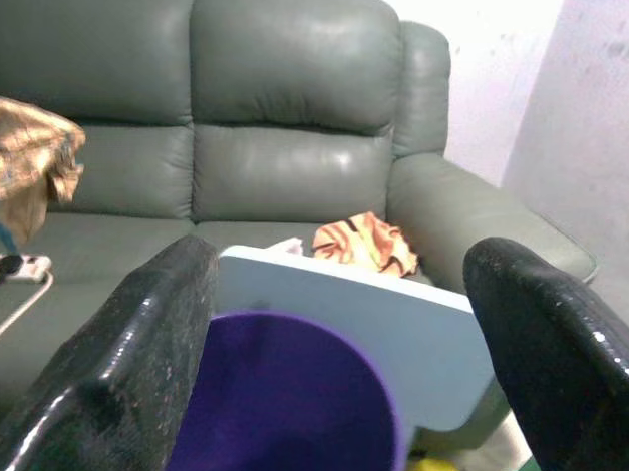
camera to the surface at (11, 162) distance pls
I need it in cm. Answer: about 27.8 centimetres
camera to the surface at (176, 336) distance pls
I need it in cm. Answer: about 7.1 centimetres
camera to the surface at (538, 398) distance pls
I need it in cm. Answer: about 7.2 centimetres
